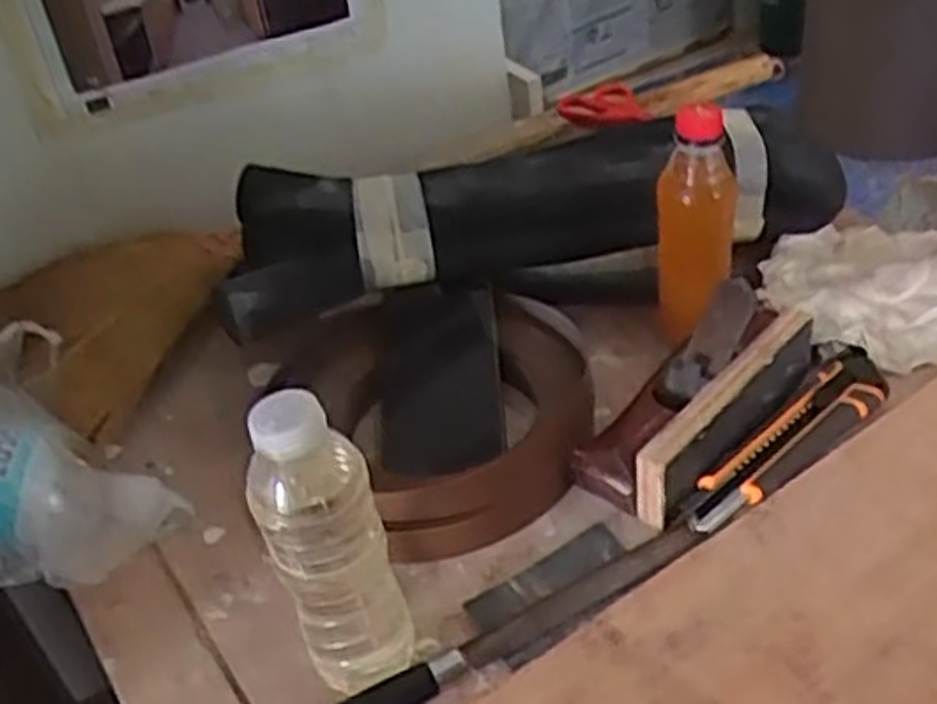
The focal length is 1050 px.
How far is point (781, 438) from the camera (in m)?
0.663
